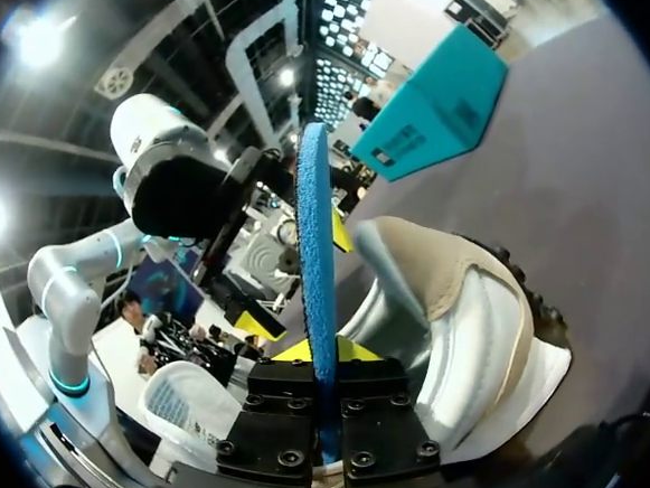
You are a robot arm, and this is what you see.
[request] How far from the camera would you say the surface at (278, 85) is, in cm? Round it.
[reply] ~631 cm
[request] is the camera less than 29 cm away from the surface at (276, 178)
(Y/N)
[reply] Y
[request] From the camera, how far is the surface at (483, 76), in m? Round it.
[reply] ~0.27 m
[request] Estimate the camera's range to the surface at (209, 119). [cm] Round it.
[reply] ~558 cm
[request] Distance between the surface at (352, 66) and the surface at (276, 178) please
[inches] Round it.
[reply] ~310 in
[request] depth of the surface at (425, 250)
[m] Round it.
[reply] ~0.08 m
